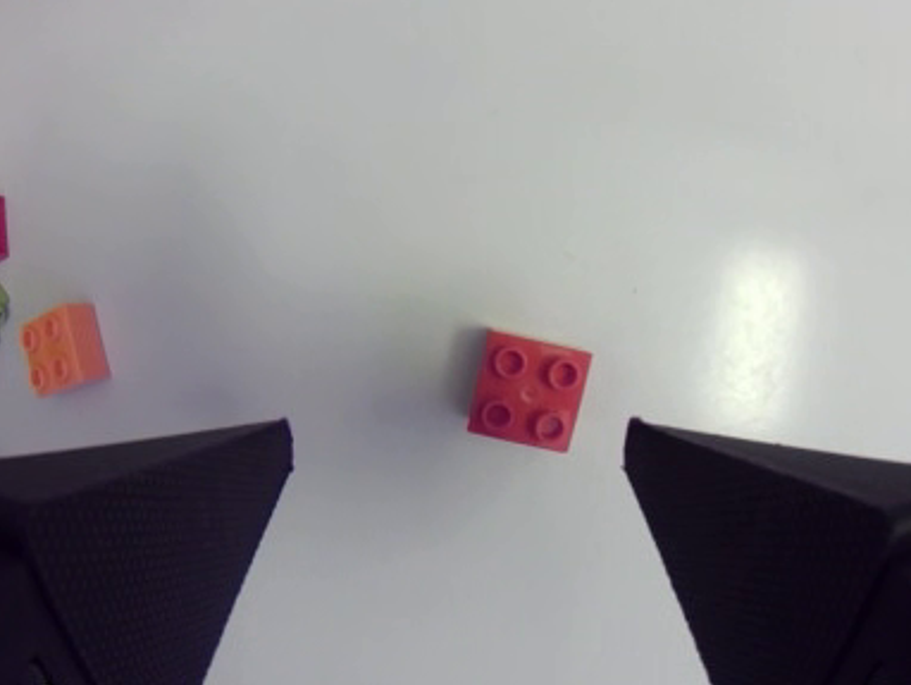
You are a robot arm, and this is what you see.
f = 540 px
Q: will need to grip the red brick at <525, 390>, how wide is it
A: 31 millimetres
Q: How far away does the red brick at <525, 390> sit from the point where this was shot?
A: 159 millimetres
